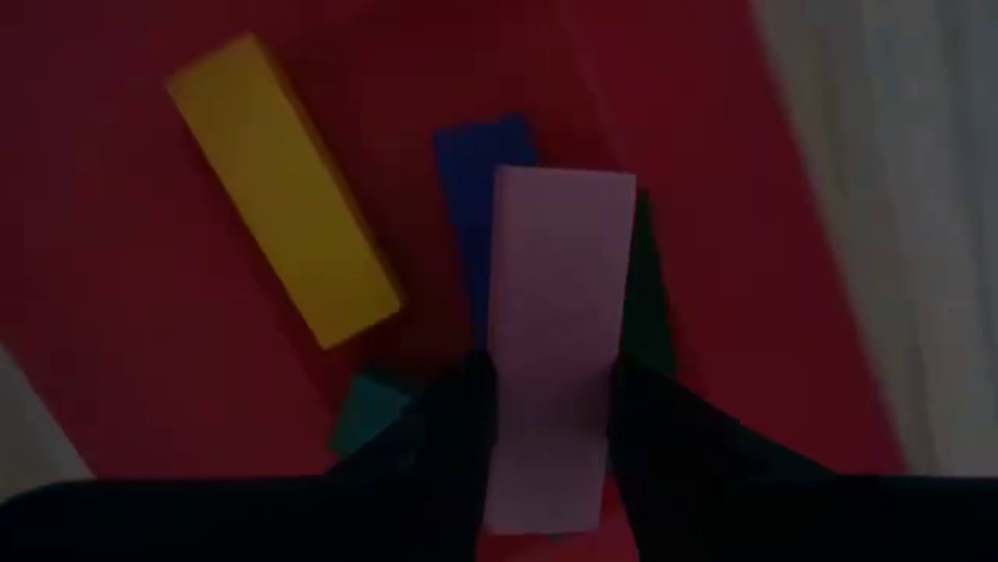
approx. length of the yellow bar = 3 inches
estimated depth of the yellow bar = 5 inches
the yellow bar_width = 1 inch
